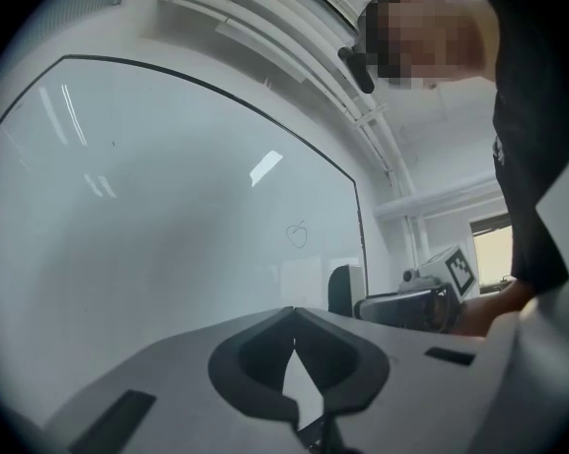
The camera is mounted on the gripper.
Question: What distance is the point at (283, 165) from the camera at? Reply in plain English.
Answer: It's 389 mm away.

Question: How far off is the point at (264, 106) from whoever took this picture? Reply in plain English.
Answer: It's about 888 mm away.

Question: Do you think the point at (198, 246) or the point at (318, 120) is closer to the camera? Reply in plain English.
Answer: The point at (198, 246) is in front.

